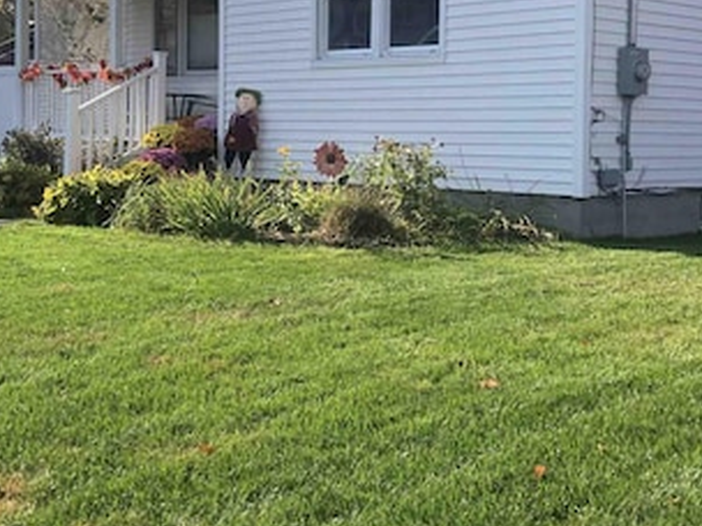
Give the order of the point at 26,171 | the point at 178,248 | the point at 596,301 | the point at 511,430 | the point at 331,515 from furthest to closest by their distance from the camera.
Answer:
the point at 26,171, the point at 178,248, the point at 596,301, the point at 511,430, the point at 331,515

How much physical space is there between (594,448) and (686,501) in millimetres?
507

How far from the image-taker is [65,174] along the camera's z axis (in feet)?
39.6

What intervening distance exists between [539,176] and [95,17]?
787 inches

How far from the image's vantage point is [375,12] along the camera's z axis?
11194 millimetres

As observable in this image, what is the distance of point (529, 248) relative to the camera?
355 inches

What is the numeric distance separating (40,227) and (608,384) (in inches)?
264

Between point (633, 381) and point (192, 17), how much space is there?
12.1 metres

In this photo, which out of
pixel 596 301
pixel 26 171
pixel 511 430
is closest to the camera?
pixel 511 430

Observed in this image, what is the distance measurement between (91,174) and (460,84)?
3705mm

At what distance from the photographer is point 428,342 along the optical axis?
18.1ft

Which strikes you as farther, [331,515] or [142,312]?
[142,312]

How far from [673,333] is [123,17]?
12.3 meters

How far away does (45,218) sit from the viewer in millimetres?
10683

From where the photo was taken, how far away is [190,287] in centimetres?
682

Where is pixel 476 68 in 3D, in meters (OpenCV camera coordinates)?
(1.18, -1.83, 10.38)

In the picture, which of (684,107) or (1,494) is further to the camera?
(684,107)

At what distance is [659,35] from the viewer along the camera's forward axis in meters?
10.2

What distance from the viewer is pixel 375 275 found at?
738 cm

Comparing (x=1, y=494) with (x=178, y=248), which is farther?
(x=178, y=248)

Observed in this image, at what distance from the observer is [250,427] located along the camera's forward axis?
424 cm

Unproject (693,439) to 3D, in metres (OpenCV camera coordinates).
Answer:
(1.23, 0.63, 4.13)

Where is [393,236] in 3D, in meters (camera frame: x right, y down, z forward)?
(0.34, -0.22, 9.05)
